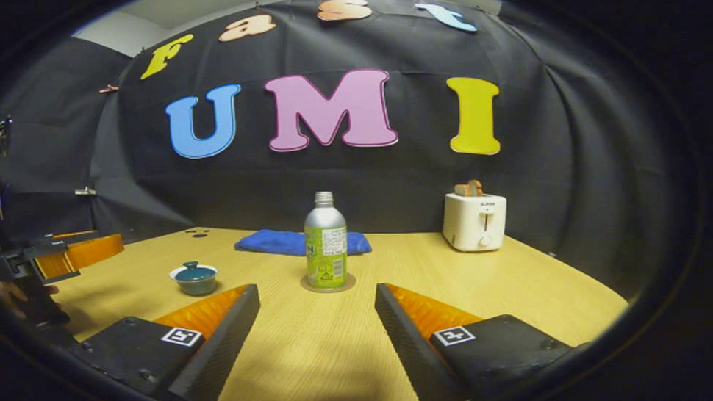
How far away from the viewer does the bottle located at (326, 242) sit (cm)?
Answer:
33.2
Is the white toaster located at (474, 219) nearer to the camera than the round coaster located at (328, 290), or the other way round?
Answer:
round coaster
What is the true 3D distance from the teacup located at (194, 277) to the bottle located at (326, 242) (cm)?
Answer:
20.9
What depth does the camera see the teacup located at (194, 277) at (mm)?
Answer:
278
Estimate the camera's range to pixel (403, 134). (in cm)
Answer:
64.0
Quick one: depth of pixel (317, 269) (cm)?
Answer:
33.7
